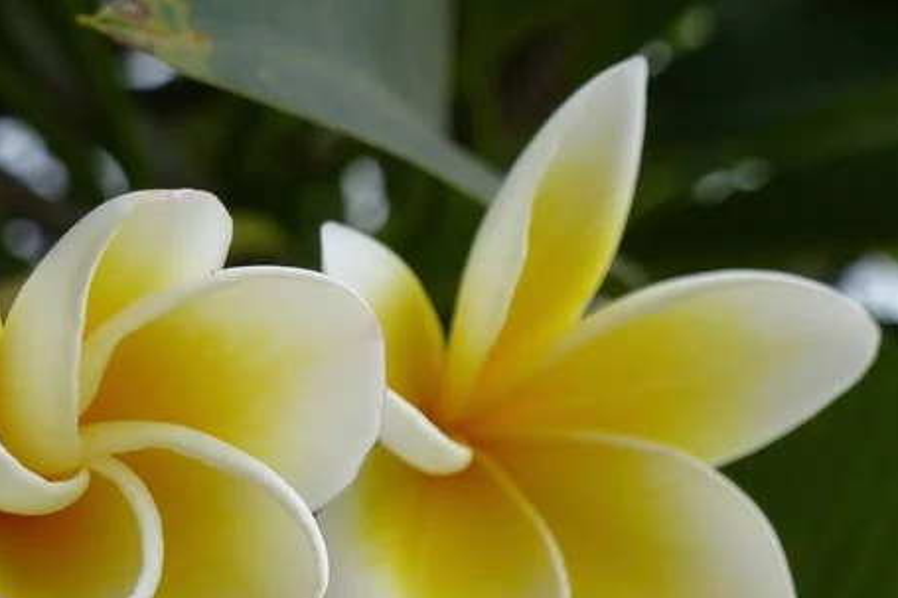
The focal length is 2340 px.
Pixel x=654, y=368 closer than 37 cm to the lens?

yes

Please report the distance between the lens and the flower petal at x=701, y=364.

25.6 cm

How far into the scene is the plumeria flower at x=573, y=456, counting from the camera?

25.8 cm

